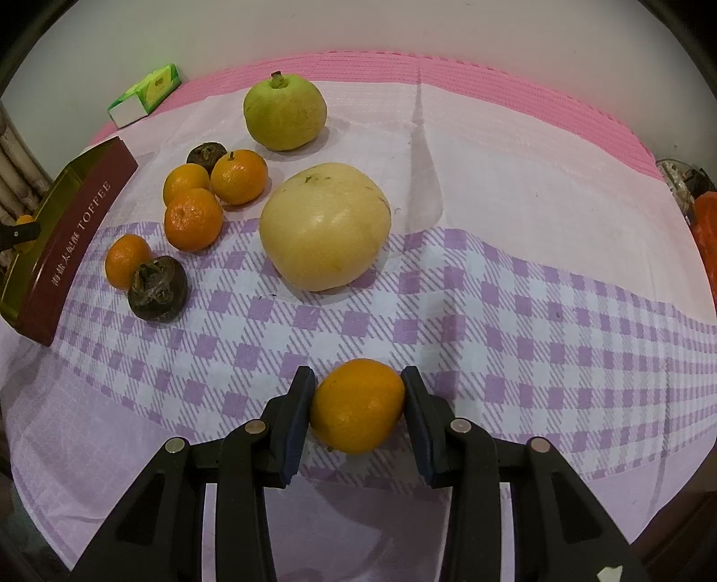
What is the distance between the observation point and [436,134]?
0.19m

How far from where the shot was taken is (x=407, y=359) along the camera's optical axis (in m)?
0.13

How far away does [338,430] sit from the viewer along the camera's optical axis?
0.09m

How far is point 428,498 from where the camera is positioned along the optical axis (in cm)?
9.9

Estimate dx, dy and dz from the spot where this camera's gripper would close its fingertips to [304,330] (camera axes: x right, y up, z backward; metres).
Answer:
(-0.027, 0.023, -0.008)

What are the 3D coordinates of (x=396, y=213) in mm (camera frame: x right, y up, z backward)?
(24, 56, -165)

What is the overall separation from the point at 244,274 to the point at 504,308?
146 millimetres

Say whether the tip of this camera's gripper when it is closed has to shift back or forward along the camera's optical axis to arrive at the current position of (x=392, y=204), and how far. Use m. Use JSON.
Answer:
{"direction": "forward", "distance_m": 0.039}

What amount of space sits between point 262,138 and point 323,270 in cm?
13.7

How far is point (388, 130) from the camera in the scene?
7.97 inches

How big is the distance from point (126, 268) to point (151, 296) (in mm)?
34

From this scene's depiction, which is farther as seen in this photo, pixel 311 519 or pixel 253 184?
pixel 253 184

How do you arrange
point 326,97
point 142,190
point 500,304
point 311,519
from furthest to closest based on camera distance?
point 326,97, point 142,190, point 500,304, point 311,519

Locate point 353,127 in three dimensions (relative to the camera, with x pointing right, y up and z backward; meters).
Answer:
(-0.003, 0.154, -0.206)

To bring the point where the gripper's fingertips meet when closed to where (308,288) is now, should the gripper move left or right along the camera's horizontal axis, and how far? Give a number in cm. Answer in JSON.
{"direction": "left", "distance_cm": 2.4}

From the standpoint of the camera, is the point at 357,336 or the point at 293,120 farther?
the point at 293,120

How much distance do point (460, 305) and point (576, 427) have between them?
0.10m

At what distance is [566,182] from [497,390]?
0.21 meters

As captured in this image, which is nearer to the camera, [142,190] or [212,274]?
[212,274]

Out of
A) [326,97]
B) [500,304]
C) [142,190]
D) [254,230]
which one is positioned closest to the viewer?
[500,304]

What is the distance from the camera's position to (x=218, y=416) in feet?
0.39

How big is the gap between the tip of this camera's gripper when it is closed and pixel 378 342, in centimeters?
2.1

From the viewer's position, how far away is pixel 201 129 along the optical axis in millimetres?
229

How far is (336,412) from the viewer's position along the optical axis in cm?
9.3

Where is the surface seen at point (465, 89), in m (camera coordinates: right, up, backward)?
(0.137, 0.271, -0.251)

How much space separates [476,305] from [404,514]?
0.351 feet

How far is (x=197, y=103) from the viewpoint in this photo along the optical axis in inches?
10.63
